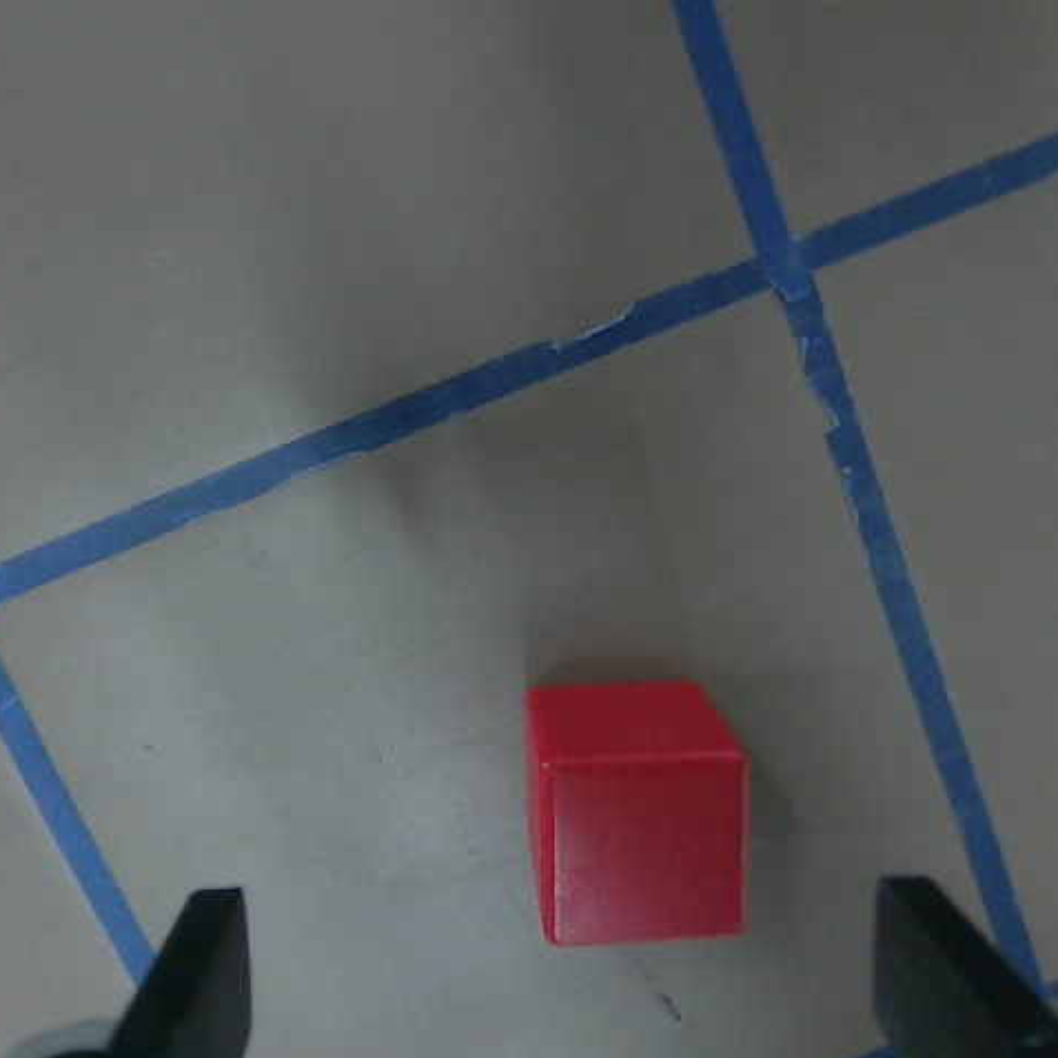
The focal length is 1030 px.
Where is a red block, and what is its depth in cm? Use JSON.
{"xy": [637, 766], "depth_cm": 21.1}
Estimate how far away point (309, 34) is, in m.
0.211
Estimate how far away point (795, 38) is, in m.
0.214
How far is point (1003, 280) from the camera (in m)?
0.225
